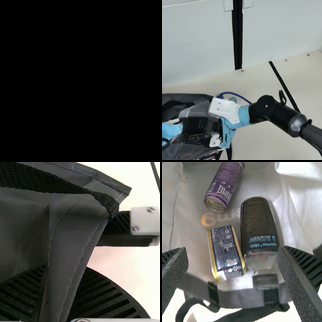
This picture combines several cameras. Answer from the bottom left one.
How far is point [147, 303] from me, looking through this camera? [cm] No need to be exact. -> It's 44cm away.
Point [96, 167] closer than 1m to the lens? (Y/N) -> Y
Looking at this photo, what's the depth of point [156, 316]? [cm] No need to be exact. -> About 45cm from the camera.
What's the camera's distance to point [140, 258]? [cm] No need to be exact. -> Roughly 47cm.
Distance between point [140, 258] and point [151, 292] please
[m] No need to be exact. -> I get 0.08m.
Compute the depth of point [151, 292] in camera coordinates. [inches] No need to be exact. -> 18in or so.
